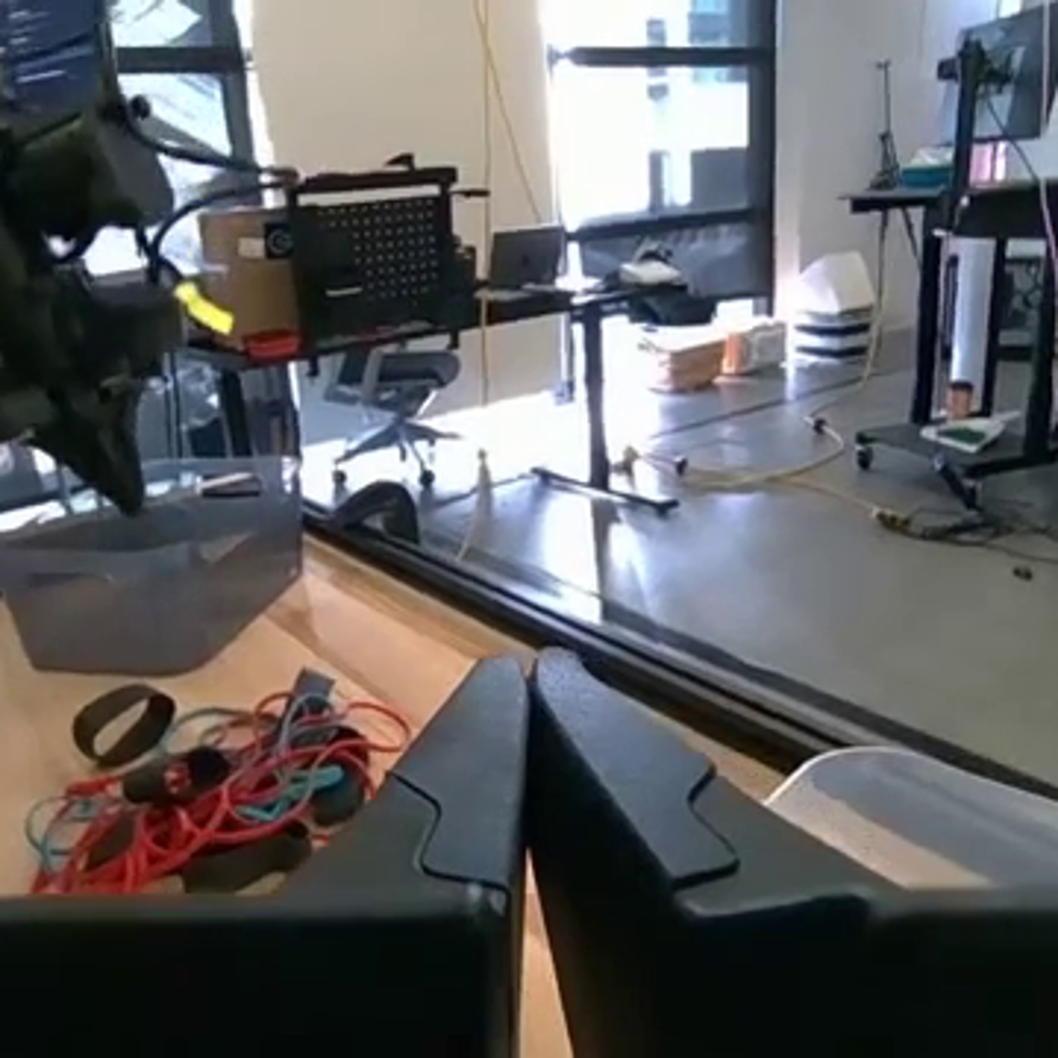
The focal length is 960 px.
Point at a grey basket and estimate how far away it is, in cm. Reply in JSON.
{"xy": [133, 592], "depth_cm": 53.5}
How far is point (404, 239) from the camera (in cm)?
249.3
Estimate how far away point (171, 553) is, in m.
0.528
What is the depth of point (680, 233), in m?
5.014
